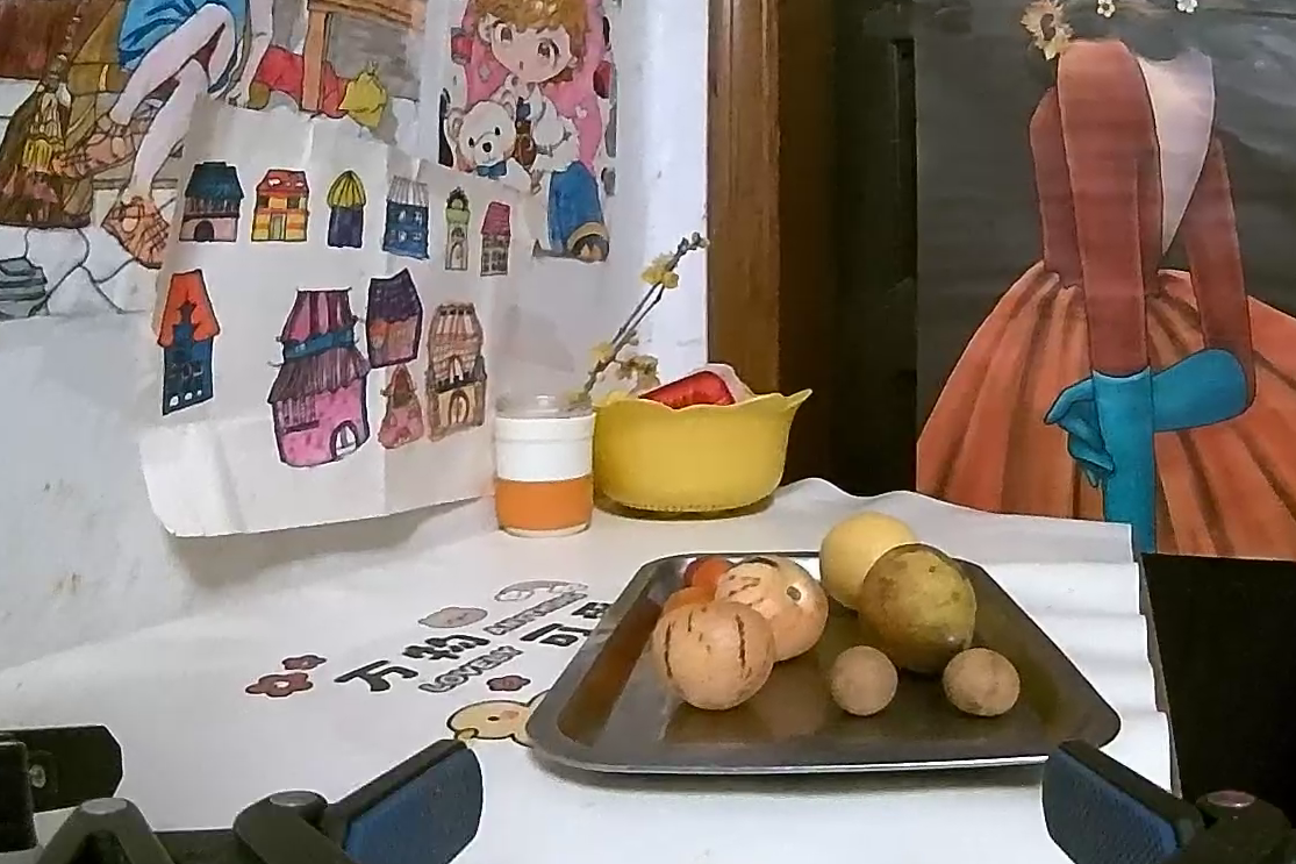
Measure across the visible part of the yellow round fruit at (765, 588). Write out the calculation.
Physical span: about 5.0 cm
Edges: (738, 561), (817, 639)
Span in the image = sqrt((817 - 738)^2 + (639 - 561)^2) = 111 px
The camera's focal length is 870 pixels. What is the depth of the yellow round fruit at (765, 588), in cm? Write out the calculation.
Depth = focal length * physical span / span in the image = 870 * 5.0 / 111 = 39.2 cm
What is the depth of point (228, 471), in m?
0.440
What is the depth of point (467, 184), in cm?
61.6
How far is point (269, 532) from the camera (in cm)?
47.9
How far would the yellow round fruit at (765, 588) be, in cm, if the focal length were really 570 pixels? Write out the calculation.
Depth = focal length * physical span / span in the image = 570 * 5.0 / 111 = 25.7 cm
